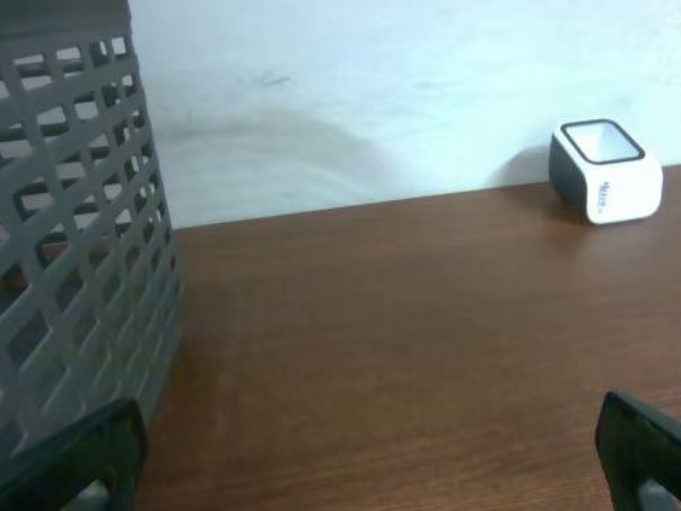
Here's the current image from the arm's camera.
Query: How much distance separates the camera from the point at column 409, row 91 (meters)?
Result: 0.579
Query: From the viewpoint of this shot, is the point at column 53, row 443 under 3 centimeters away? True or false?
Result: false
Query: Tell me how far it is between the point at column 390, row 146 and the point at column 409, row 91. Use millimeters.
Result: 74
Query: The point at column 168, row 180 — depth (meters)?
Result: 0.627
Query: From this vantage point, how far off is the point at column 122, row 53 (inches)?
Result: 12.4
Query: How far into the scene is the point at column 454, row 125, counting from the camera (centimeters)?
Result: 60.0
